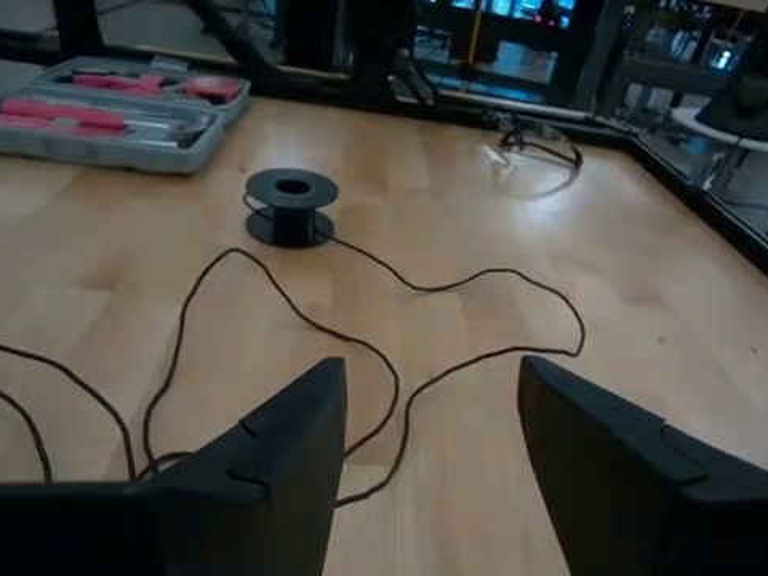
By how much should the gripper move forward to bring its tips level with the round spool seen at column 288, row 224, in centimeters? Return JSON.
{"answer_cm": 27.4}
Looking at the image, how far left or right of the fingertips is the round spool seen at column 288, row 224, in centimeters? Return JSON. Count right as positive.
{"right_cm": -7.9}
